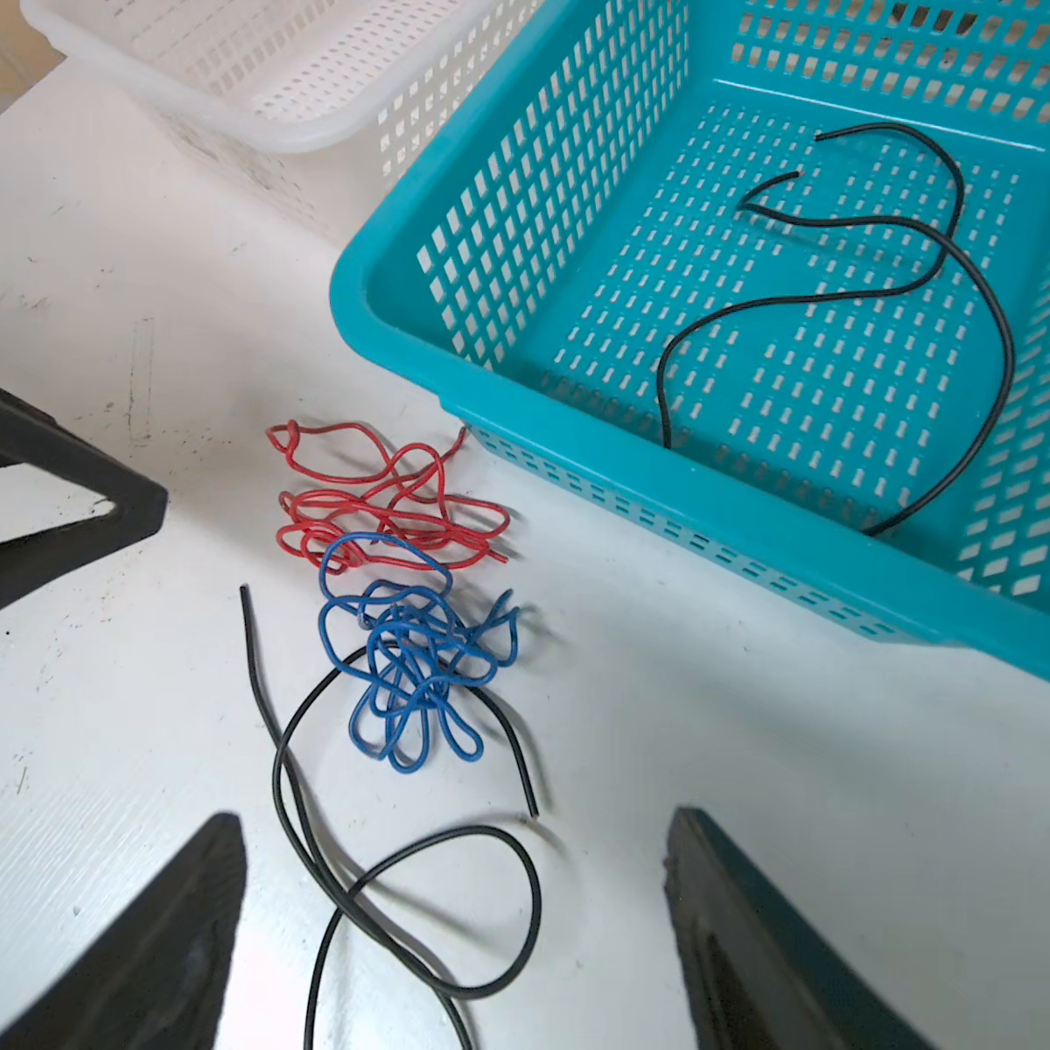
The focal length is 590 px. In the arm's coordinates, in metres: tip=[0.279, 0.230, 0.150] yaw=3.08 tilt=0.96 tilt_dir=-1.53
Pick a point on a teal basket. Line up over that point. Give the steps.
Teal basket: at (560, 234)
Going straight down, the gripper lands at: (503, 849)
Offset right in the picture: about 0.040 m
Offset up in the picture: about 0.258 m
Picture right, in the arm's axes = (cos(yaw), sin(yaw)) = (cos(3.08), sin(3.08)) = (-0.998, 0.062)
Picture up, in the arm's axes = (-sin(yaw), cos(yaw)) = (-0.062, -0.998)
Move = offset right * picture right + offset up * picture up = 0.040 * (-0.998, 0.062) + 0.258 * (-0.062, -0.998) = (-0.056, -0.255) m
Target = tip + move = (0.279, 0.230) + (-0.056, -0.255) = (0.223, -0.025) m
Distance to move = sqrt((-0.056)^2 + (-0.255)^2) = 0.261 m
Lined up before moving (within 0.02 m)? 0.261 >= 0.02, so no
